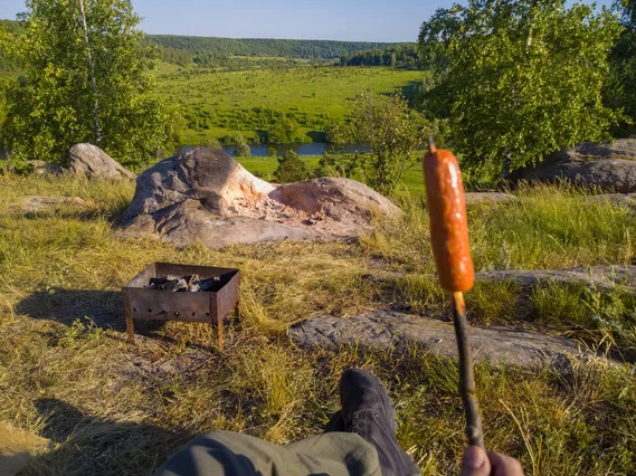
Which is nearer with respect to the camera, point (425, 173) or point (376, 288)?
point (425, 173)

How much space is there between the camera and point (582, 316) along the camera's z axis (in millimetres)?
3471

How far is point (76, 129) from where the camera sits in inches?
711

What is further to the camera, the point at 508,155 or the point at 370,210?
the point at 508,155

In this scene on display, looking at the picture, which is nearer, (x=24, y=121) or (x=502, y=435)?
(x=502, y=435)

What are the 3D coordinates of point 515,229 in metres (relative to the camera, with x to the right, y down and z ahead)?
(2.62, -0.11, 6.16)

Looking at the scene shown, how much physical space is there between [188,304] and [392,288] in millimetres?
1914

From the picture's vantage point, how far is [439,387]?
3002 millimetres

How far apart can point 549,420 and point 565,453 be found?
22 cm

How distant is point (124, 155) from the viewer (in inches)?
753

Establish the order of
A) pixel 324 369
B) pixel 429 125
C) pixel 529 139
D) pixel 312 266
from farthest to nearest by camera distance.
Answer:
pixel 429 125
pixel 529 139
pixel 312 266
pixel 324 369

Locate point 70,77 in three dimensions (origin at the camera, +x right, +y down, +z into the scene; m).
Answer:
(-8.97, -5.83, 16.99)

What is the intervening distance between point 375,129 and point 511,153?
4.37 meters

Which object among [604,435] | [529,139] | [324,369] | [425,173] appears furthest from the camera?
[529,139]

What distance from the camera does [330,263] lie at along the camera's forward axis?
18.0ft

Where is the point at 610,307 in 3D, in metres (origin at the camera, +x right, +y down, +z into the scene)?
(2.05, 0.49, 3.25)

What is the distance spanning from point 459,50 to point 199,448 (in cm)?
1541

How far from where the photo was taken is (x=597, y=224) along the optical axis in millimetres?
5761

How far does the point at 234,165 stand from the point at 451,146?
1410 cm

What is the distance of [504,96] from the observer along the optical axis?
1353 centimetres

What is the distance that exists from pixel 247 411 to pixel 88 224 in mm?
5071

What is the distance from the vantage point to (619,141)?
13.6 metres

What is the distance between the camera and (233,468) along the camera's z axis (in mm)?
1635
